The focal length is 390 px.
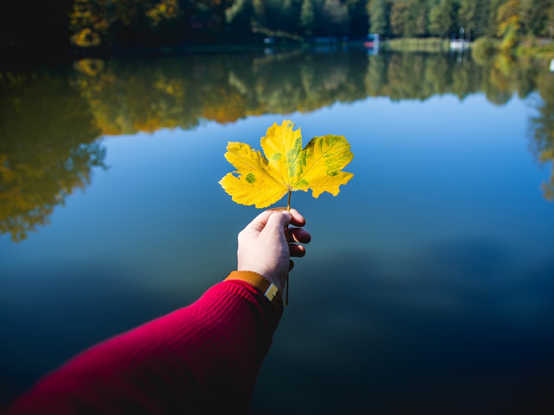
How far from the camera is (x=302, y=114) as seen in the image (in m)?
11.2

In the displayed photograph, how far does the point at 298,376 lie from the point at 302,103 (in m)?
11.0

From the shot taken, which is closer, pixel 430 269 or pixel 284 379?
pixel 284 379

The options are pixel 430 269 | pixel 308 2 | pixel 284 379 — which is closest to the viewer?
pixel 284 379

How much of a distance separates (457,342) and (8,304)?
175 inches

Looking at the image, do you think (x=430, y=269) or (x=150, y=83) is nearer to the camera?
(x=430, y=269)

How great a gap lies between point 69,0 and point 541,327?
17111 mm

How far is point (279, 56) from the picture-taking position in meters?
33.5

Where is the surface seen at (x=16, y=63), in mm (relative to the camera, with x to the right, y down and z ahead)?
(-12896, -7125, 19093)

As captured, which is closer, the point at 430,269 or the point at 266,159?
the point at 266,159

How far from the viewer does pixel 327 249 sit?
483 centimetres

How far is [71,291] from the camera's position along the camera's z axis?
4133mm

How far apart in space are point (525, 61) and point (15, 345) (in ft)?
109

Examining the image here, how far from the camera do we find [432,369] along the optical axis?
324 cm

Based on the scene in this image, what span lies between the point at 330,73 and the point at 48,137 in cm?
1551

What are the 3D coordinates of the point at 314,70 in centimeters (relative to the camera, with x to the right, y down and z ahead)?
(215, -794, 2249)

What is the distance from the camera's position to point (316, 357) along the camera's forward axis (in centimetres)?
339

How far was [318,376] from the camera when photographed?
3.21 m

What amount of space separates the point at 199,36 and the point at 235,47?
4.23 metres

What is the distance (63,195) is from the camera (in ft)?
21.5

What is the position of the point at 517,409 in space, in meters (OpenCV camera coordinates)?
(1.79, 1.50, 2.89)

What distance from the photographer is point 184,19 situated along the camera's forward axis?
41682mm

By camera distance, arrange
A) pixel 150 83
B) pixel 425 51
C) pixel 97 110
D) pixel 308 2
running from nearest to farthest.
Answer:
pixel 97 110, pixel 150 83, pixel 425 51, pixel 308 2
